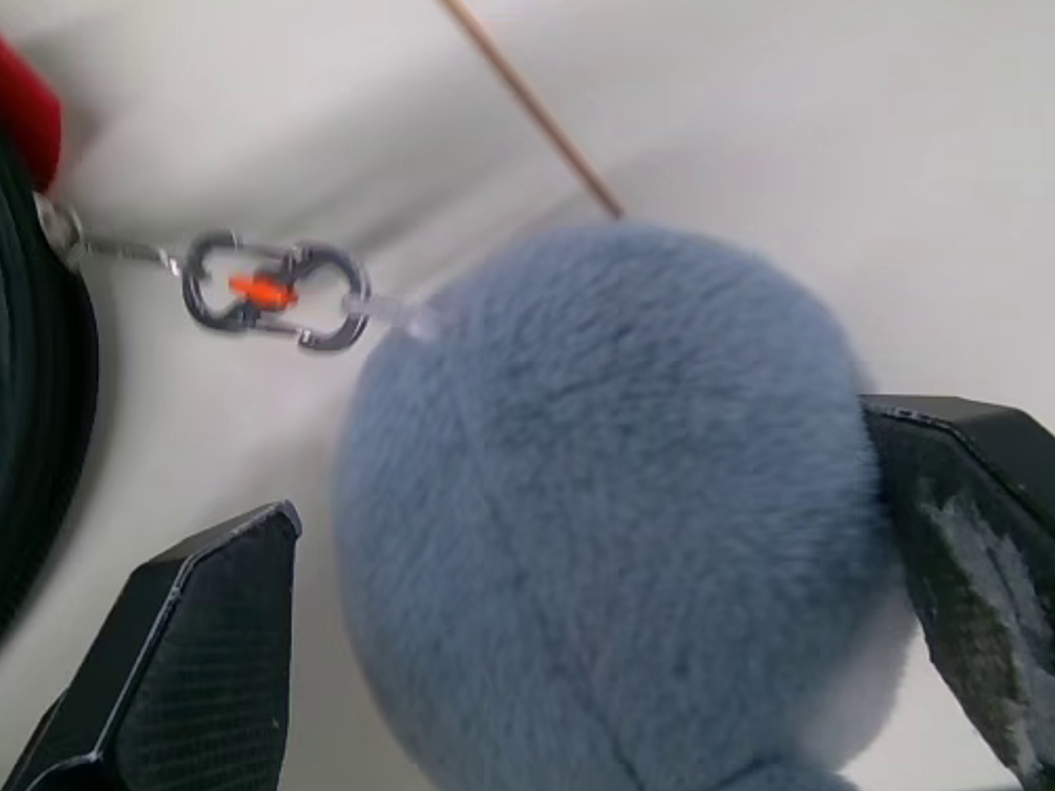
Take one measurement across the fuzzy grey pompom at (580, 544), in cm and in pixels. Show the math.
Actual size ≈ 5.9 cm
Edges: (340, 579), (878, 501)
Size in pixels = √((878 - 340)² + (579 - 501)²) = 544 px
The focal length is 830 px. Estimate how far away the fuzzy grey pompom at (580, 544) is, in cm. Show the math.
Depth = focal length × actual size / size in pixels = 830 × 5.9 / 544 = 9.0 cm
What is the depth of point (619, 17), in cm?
17.8
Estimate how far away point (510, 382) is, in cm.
9.0
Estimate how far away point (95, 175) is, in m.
0.138
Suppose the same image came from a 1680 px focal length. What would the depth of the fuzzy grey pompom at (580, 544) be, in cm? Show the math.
Depth = focal length × actual size / size in pixels = 1680 × 5.9 / 544 = 18.2 cm
